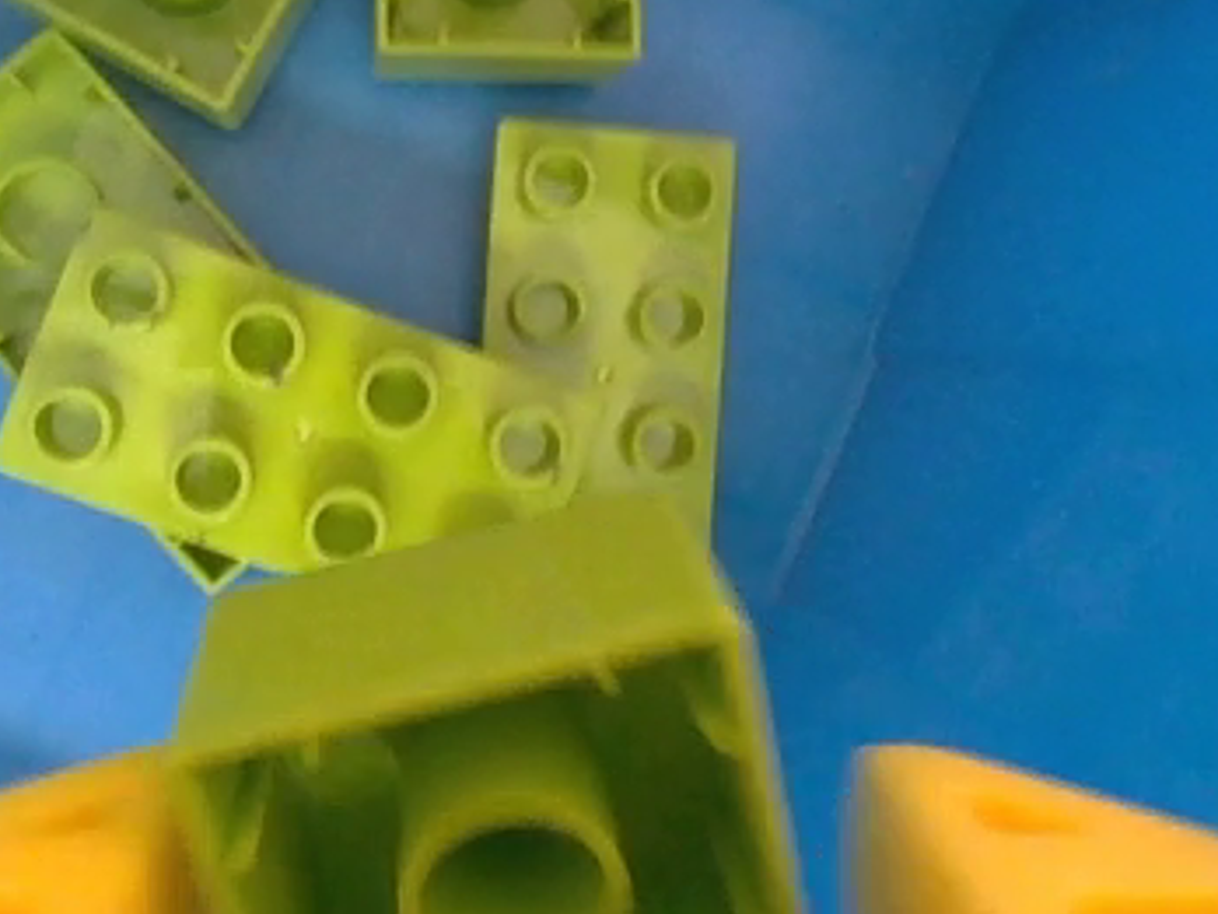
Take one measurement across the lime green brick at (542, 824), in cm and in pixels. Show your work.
Real span ≈ 3.3 cm
Opposite edges: (212, 907), (776, 766)
Span in the image = √((776 - 212)² + (907 - 766)²) = 581 px
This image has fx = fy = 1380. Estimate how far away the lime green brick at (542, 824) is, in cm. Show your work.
Depth = focal length · real span / span in the image = 1380 · 3.3 / 581 = 7.8 cm
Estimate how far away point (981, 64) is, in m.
0.20
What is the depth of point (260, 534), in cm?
15.6
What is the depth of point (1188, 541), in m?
0.12
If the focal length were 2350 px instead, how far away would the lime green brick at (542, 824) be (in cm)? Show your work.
Depth = focal length · real span / span in the image = 2350 · 3.3 / 581 = 13.3 cm
